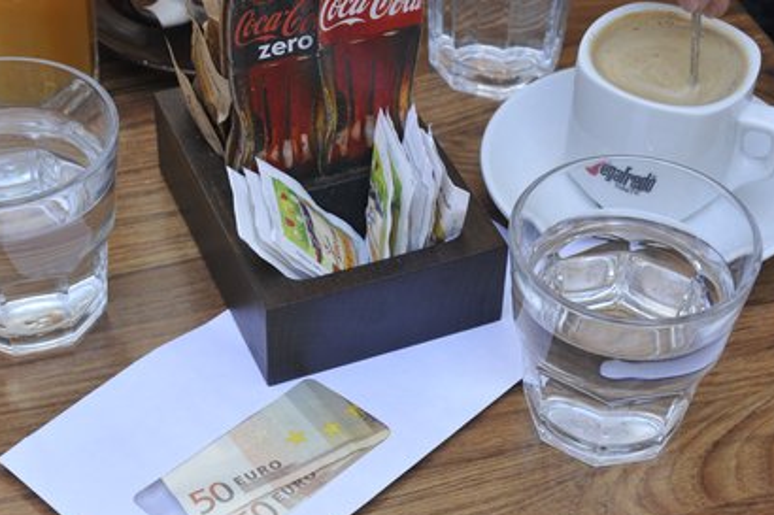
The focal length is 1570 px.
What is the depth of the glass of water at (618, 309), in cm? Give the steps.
Endpoints: (634, 156), (634, 461)
Real size: about 11.0 cm
Size in pixels = 461 - 156 = 305 px
Depth = focal length * real size / size in pixels = 1570 * 11.0 / 305 = 56.6 cm
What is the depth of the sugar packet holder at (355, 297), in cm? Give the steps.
Endpoints: (158, 165), (503, 293)
Real size: about 15.0 cm
Size in pixels = sqrt((503 - 158)^2 + (293 - 165)^2) = 368 px
Depth = focal length * real size / size in pixels = 1570 * 15.0 / 368 = 64.0 cm
